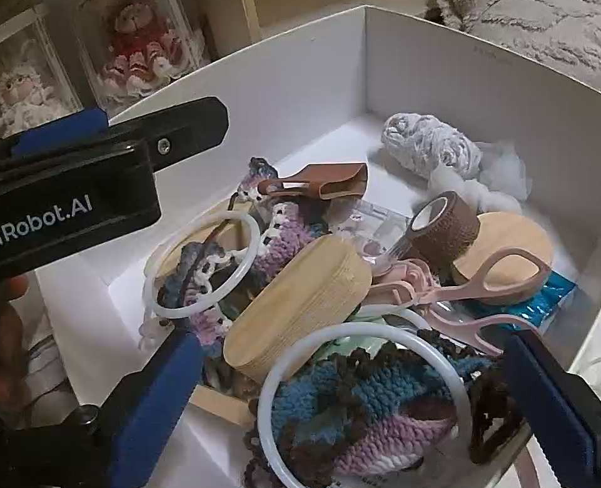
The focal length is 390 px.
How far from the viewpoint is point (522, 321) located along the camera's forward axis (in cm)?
19.2

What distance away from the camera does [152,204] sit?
0.292ft

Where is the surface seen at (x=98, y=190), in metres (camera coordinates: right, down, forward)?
(-0.048, -0.012, 0.082)

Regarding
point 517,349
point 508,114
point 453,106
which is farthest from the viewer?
point 453,106

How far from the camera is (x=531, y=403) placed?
82 millimetres

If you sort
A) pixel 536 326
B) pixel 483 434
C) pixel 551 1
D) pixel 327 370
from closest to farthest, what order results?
1. pixel 483 434
2. pixel 327 370
3. pixel 536 326
4. pixel 551 1

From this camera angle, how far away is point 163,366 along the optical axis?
9.5 cm

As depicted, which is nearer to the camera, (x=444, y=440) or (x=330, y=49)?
(x=444, y=440)

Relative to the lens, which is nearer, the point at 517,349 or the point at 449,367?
the point at 517,349

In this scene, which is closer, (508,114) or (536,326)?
(536,326)

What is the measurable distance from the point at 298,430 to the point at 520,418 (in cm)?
8.3

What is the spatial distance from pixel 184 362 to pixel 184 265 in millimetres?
127

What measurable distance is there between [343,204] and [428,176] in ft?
0.261

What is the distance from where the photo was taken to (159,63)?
43.8cm

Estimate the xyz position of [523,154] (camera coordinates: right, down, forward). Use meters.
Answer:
(0.165, -0.067, 0.249)

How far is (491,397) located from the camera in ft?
0.396

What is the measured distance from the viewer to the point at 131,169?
0.273 ft

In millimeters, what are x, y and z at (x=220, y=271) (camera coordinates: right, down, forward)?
(-45, 15, 214)

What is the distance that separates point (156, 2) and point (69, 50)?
0.137 metres

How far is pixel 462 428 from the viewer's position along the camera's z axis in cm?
12.1

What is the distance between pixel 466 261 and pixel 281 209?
0.117 meters

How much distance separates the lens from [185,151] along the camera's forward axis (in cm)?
12.5

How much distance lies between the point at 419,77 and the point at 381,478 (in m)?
0.292
